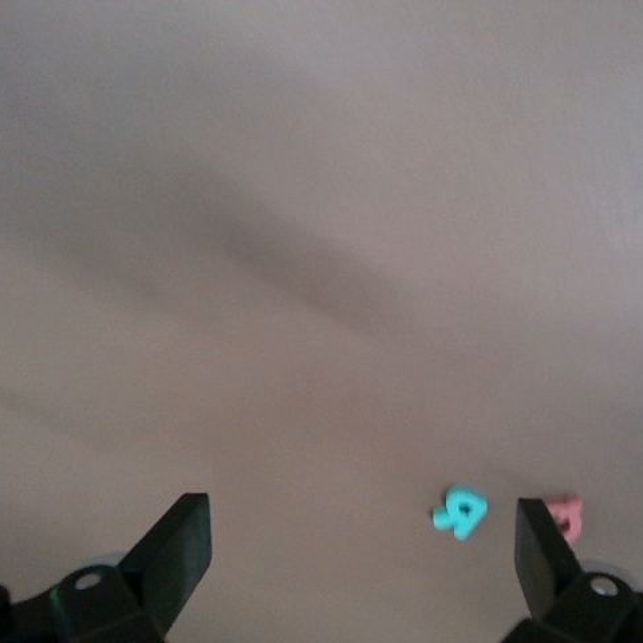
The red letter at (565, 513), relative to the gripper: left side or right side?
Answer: right
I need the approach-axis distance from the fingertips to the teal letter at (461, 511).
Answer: roughly 17.5cm
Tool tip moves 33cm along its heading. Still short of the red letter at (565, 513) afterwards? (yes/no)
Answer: no
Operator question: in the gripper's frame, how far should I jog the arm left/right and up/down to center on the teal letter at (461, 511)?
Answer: 5.3cm to the right, then 7.6cm down
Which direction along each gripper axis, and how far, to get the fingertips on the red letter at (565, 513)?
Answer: 12.0cm to the right, then 7.3cm down, then 16.5cm forward
